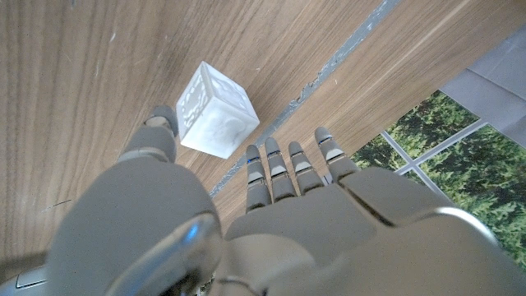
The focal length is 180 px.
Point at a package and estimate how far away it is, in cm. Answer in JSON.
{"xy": [215, 111], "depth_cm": 15.0}
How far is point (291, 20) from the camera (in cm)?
17.1
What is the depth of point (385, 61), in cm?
25.2
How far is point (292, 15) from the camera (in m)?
0.167
